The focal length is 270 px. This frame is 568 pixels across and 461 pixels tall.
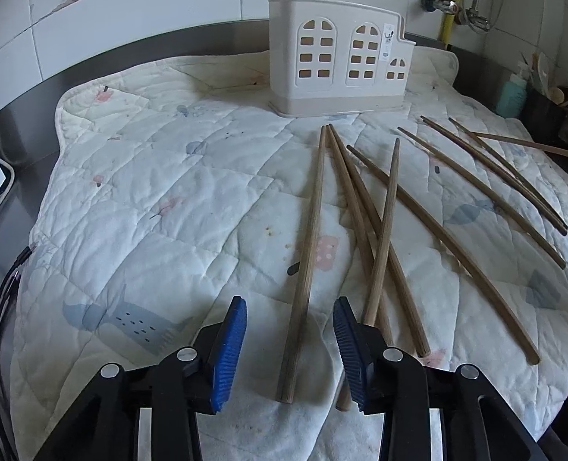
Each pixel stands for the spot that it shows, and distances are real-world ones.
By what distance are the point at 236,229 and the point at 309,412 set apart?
0.116 metres

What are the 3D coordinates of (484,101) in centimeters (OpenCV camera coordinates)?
(54.4, -36.0, 50.7)

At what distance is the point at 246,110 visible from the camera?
0.301 meters

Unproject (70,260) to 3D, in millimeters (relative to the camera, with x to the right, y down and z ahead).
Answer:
(-159, 21, 149)

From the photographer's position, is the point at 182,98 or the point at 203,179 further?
the point at 182,98

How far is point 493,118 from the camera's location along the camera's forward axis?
1.206 feet

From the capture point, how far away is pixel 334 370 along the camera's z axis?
0.110 meters

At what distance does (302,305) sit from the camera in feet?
0.435

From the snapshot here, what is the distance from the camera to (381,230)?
164 mm

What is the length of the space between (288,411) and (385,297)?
7.9 centimetres

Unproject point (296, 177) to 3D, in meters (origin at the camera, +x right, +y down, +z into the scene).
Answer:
(0.010, -0.042, 0.207)

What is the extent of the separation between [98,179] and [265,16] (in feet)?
1.110

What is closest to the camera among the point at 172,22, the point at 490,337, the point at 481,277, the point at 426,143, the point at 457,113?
the point at 490,337

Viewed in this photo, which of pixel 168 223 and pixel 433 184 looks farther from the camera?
pixel 433 184

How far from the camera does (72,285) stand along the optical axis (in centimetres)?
13.5

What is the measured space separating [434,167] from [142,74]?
1.257 ft

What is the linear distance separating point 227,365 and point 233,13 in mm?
436

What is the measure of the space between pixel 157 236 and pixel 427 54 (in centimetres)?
58.4

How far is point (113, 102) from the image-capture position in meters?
0.288

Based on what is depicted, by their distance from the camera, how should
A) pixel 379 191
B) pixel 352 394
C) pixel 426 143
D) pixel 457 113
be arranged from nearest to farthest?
pixel 352 394, pixel 379 191, pixel 426 143, pixel 457 113

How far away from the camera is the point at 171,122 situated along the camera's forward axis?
28.8cm

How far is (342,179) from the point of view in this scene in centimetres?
20.2

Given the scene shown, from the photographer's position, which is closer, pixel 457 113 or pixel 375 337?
pixel 375 337
